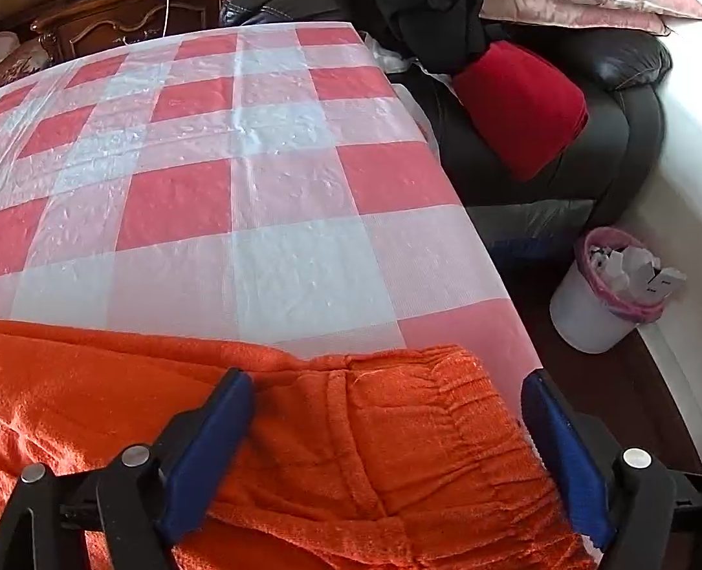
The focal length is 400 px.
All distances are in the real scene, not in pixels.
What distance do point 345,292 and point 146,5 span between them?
1.00 meters

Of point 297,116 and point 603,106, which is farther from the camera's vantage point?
point 603,106

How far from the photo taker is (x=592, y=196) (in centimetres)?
70.5

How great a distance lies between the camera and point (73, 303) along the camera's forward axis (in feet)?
0.47

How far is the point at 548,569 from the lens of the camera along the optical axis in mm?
76

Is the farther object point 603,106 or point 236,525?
point 603,106

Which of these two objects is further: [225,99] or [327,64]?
[327,64]

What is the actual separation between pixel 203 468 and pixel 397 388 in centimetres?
6.5

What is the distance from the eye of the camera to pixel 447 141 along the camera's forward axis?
0.55 meters

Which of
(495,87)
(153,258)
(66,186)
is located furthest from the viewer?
(495,87)

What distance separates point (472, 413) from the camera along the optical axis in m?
0.11

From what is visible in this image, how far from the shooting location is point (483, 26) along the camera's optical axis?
48.3 cm

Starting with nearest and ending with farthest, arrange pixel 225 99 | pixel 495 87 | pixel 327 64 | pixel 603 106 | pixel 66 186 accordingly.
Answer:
1. pixel 66 186
2. pixel 225 99
3. pixel 327 64
4. pixel 495 87
5. pixel 603 106

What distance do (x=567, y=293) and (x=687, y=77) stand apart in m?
0.59

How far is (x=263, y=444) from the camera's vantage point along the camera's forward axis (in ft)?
0.36

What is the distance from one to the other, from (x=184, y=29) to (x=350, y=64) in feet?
2.62

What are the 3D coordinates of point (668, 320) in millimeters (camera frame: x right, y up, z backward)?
(765, -94, -740)

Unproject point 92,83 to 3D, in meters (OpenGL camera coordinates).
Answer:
(-0.233, 0.173, -0.264)

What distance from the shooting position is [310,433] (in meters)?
0.11

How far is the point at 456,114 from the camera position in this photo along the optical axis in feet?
1.76

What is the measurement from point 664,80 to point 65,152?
1054 millimetres

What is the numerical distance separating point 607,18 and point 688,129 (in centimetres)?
30.7

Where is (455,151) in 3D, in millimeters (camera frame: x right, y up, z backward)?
(155, 201, -559)
